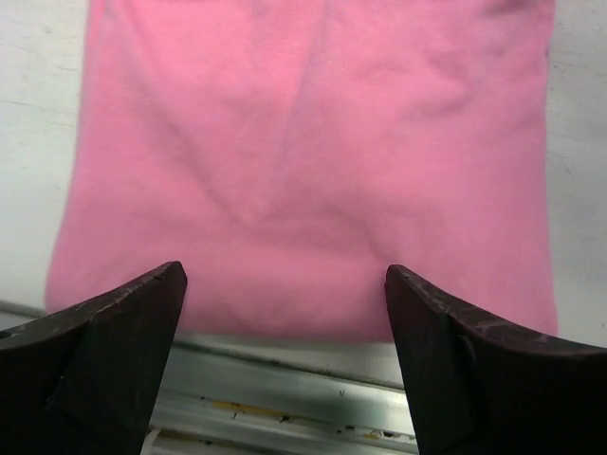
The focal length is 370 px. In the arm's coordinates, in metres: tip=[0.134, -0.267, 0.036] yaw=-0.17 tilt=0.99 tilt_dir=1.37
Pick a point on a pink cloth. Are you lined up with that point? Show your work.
Pink cloth: pixel (294, 147)
Where the gripper would land if lowered straight down: (282, 272)
Gap right in the picture ≈ 0.005 m
Gap up in the picture ≈ 0.054 m
Picture right, in the arm's axes = (cos(yaw), sin(yaw)) = (cos(-0.17), sin(-0.17)) = (0.986, -0.169)
Picture up, in the arm's axes = (-sin(yaw), cos(yaw)) = (0.169, 0.986)
Move = gap right × picture right + gap up × picture up = 0.005 × (0.986, -0.169) + 0.054 × (0.169, 0.986) = (0.014, 0.052) m
Target = tip + move = (0.134, -0.267) + (0.014, 0.052) = (0.148, -0.215) m
Distance to move = √(0.014² + 0.052²) = 0.054 m
Lined up (within 0.02 m)? 0.054 ≥ 0.02, so no
